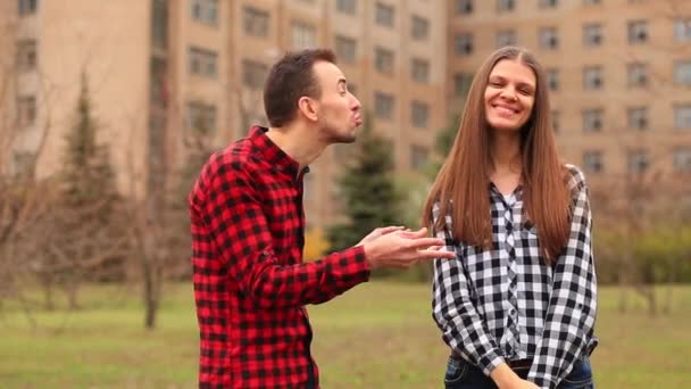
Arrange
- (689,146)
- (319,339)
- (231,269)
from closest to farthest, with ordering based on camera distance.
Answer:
(231,269)
(319,339)
(689,146)

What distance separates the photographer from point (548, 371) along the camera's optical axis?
3.87 meters

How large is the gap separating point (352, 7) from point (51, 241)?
55245 millimetres

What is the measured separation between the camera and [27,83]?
725 inches

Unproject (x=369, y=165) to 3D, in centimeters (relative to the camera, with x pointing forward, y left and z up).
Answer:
(5553, -117, 139)

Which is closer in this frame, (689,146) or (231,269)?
(231,269)

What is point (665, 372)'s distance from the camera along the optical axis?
1396 cm

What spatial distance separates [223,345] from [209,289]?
172 millimetres

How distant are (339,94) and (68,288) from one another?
19.8m

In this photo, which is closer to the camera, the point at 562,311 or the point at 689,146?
the point at 562,311

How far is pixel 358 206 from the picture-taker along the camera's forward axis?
54562mm

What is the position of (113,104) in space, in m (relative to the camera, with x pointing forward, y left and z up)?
(53.03, 10.65, 4.14)

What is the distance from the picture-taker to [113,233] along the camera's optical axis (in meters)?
26.8

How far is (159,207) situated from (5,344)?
7117 mm

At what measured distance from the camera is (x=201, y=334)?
3447mm

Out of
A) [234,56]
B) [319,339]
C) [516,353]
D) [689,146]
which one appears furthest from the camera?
[689,146]

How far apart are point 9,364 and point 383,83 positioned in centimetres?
5741

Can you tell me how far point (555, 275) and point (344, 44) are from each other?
6562 centimetres

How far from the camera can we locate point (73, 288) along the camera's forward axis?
74.5 ft

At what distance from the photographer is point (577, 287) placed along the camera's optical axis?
399 centimetres

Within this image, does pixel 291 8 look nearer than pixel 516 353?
No

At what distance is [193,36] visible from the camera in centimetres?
5694

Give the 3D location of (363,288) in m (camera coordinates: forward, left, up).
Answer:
(41.03, -0.62, -3.32)
